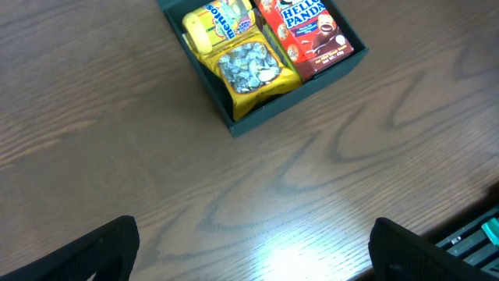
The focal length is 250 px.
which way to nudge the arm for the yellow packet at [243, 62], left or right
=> Left, as far as I can tell.
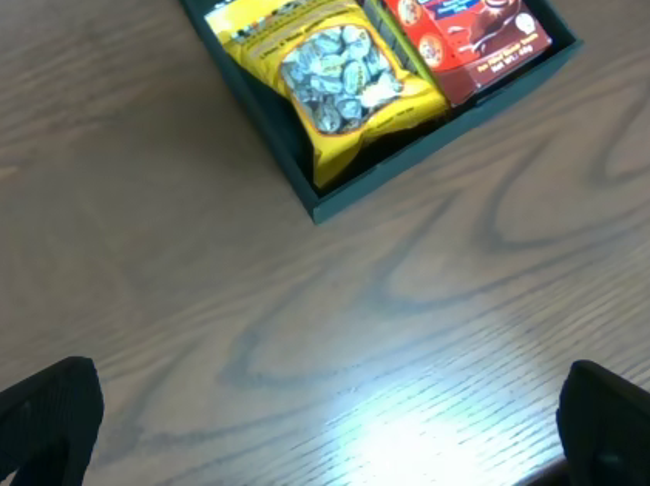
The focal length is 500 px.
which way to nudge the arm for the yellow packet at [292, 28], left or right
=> Left, as far as I can tell.
